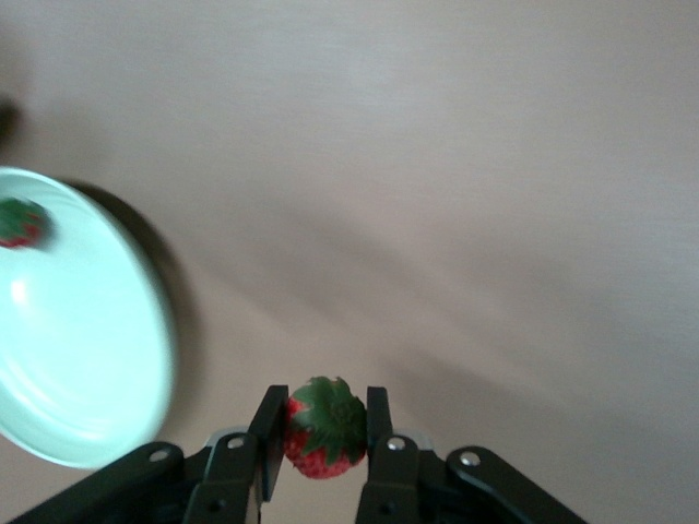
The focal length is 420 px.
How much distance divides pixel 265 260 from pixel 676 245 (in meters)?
0.20

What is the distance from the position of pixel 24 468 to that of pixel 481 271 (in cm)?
39.8

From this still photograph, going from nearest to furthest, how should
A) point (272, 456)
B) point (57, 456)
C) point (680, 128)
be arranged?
point (272, 456) → point (680, 128) → point (57, 456)

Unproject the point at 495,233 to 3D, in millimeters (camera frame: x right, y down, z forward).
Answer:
(67, -16, 199)

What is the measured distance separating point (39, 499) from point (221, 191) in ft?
1.06

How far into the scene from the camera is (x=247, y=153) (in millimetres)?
227

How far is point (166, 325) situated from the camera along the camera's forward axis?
0.24 m

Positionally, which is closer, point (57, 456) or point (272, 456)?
point (272, 456)

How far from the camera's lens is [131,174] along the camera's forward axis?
25.2cm

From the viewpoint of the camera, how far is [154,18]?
22.6 centimetres

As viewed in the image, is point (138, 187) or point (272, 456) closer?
point (272, 456)

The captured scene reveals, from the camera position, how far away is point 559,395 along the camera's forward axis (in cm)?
20.6

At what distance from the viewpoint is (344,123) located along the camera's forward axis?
0.21m

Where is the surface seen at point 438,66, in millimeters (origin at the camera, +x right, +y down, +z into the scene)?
(39, -91, 191)

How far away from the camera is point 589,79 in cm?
17.5

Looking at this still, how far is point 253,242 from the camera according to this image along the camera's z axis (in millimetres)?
238

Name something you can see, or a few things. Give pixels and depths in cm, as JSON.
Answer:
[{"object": "strawberry", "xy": [324, 428], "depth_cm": 13.5}]

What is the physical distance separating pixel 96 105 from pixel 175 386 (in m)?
0.18
